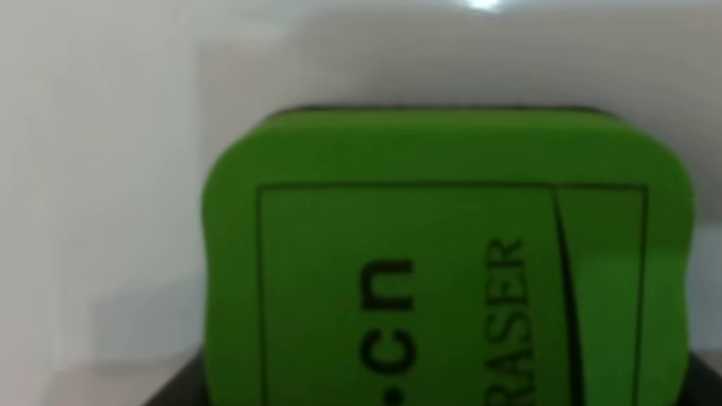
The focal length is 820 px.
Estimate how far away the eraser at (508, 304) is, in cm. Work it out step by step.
Actual span ≈ 5.5 cm
Edges: (207, 304), (684, 304)
Span in the image = 684 - 207 = 477 px
Depth = focal length * actual span / span in the image = 820 * 5.5 / 477 = 9.5 cm
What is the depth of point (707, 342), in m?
0.120
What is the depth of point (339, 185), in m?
0.092
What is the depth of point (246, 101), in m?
0.112
